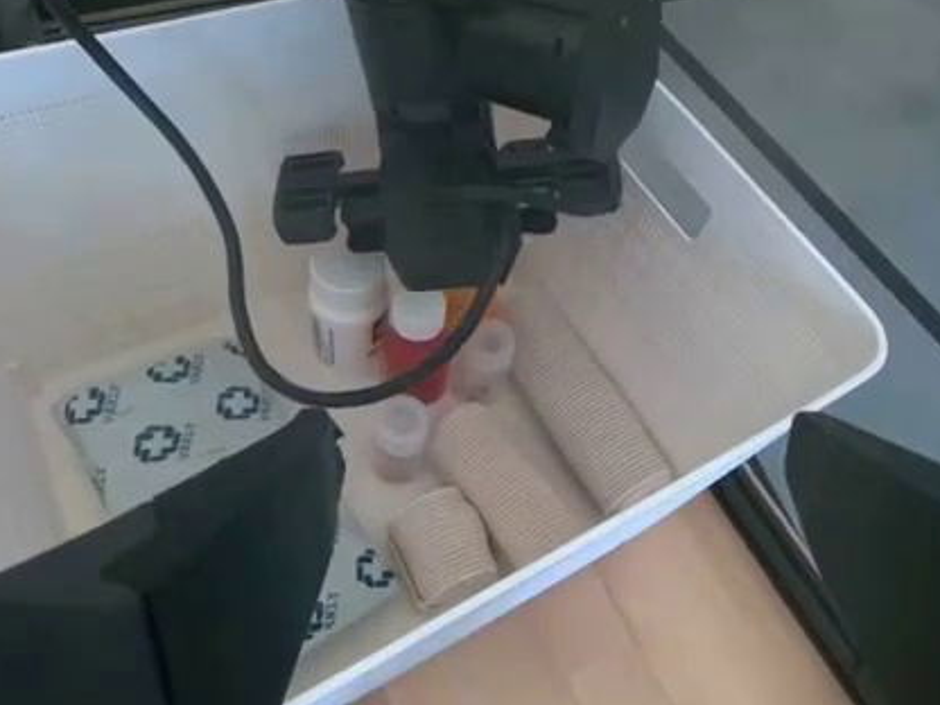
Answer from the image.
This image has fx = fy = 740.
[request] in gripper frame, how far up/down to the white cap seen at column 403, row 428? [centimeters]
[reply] 14.3cm down
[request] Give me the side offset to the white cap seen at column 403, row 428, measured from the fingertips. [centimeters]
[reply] 6.4cm left
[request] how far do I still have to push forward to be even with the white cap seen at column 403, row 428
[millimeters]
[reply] 280mm
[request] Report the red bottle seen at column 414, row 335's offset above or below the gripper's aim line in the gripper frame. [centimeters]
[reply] 8.6cm down
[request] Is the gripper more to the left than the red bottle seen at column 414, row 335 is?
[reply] no
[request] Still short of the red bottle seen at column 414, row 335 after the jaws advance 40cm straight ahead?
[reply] no
